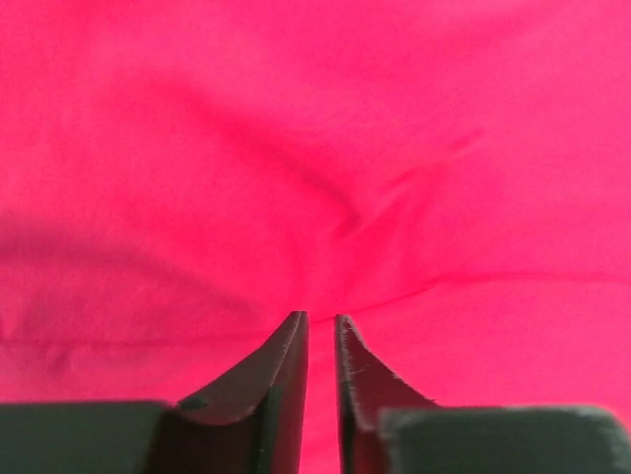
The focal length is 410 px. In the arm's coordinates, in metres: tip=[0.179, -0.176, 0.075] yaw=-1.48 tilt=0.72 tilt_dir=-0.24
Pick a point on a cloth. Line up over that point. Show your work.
Cloth: at (442, 172)
Where the gripper would land: (287, 279)
Error right in the image ≈ 0.088 m
Error up in the image ≈ 0.057 m
Image right, in the arm's axes = (cos(yaw), sin(yaw)) = (cos(-1.48), sin(-1.48)) = (0.091, -0.996)
Image up, in the arm's axes = (-sin(yaw), cos(yaw)) = (0.996, 0.091)
Move = error right * image right + error up * image up = 0.088 * (0.091, -0.996) + 0.057 * (0.996, 0.091) = (0.065, -0.082) m
Goal = tip + move = (0.179, -0.176) + (0.065, -0.082) = (0.244, -0.258) m
Distance to move = sqrt(0.065^2 + (-0.082)^2) = 0.105 m
Lined up already (within 0.02 m)? 0.105 >= 0.02, so no
